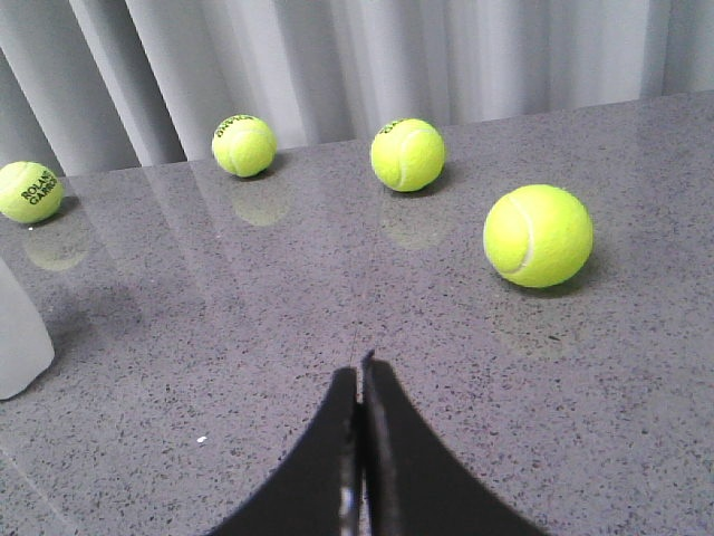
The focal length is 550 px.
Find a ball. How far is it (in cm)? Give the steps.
Pixel: (539, 226)
Edges: (538, 184), (538, 287)
Size in pixels = 287 - 184 = 103 px
Real size ≈ 6.5 cm
Depth = focal length · real size / size in pixels = 550 · 6.5 / 103 = 34.7 cm
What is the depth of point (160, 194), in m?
0.630
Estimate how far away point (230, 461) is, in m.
0.298
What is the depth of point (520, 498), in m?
0.250
